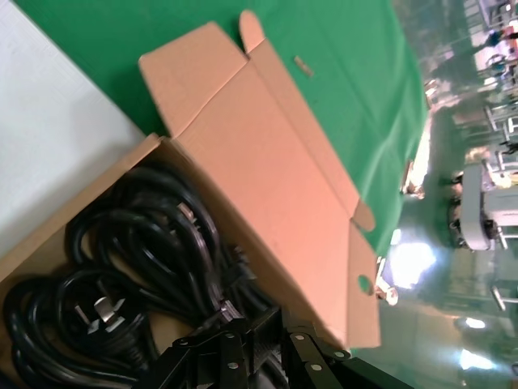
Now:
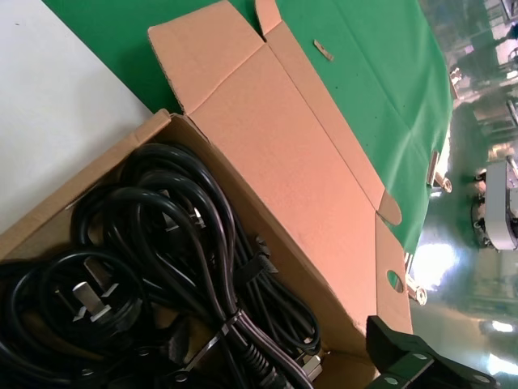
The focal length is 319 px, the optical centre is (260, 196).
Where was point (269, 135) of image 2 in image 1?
[250, 152]
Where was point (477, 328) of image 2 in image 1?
[451, 325]
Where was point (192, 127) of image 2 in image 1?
[178, 150]
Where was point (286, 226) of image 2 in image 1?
[263, 237]
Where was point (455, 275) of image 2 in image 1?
[431, 273]
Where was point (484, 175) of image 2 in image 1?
[461, 178]
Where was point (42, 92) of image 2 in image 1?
[39, 114]
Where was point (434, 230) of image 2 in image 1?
[412, 230]
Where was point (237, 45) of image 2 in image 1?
[221, 67]
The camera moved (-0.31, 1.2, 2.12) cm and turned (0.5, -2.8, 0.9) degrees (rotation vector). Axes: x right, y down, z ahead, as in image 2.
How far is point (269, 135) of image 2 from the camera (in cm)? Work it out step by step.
In image 1: (250, 152)
Lens distortion: small
Corrected for the turn = (250, 152) rotated by (-0.5, 2.8, -0.9) degrees = (265, 155)
Parallax in y = 155 - 135 = 20 px
Pixels from centre = 155 - 196 = -41 px
Depth = (focal length · move down - pixels from centre · move ahead) / parallax = (319 · 1.2 - (-41) · 2.12) / 20 = (382.8 - (-86.92)) / 20 = 469.72 / 20 = 23.5 cm
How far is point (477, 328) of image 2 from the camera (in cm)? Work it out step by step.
In image 1: (451, 325)
Lens distortion: small
Corrected for the turn = (451, 325) rotated by (-0.5, 2.8, -0.9) degrees = (476, 329)
Parallax in x = 476 - 477 = -1 px, too small to triangulate
Estimated depth ≈ 283.0 cm
